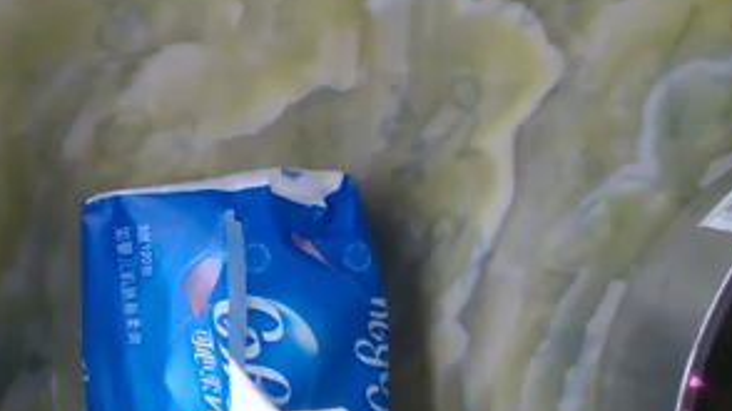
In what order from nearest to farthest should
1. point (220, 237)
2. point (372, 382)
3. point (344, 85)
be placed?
point (220, 237) < point (372, 382) < point (344, 85)

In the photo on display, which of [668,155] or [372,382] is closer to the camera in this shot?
[372,382]

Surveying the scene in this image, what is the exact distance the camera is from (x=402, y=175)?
429 millimetres

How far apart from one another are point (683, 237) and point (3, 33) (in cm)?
25.1

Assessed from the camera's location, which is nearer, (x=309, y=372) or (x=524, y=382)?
(x=309, y=372)

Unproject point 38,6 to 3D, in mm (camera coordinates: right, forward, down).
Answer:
(-122, 412, -75)

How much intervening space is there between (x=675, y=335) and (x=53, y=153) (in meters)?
0.228

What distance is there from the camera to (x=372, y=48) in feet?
1.400

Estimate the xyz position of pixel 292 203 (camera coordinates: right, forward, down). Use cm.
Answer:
(-2.5, 38.8, -0.1)

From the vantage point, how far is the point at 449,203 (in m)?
0.431

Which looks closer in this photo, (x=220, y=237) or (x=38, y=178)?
(x=220, y=237)

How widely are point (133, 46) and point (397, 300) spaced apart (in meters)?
0.138

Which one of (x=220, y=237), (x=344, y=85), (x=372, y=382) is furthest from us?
(x=344, y=85)

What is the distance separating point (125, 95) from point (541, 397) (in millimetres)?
194

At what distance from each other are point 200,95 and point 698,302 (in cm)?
19.3

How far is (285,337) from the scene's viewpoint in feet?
1.237

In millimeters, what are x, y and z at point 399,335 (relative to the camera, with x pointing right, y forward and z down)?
(13, 429, 49)

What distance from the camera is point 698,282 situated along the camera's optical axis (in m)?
0.334

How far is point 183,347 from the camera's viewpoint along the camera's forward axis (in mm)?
381

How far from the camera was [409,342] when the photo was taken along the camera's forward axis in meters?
0.430

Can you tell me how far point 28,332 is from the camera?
16.22 inches

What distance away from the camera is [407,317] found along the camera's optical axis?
429 mm

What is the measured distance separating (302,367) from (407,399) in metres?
0.064
